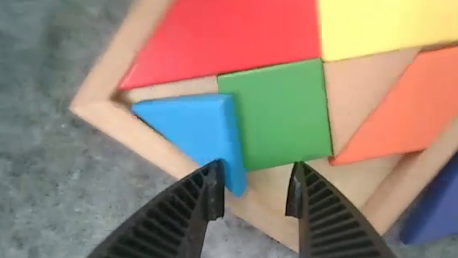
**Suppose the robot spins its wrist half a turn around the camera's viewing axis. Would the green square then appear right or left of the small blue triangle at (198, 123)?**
left

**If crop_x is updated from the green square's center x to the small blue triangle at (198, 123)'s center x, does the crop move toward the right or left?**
left

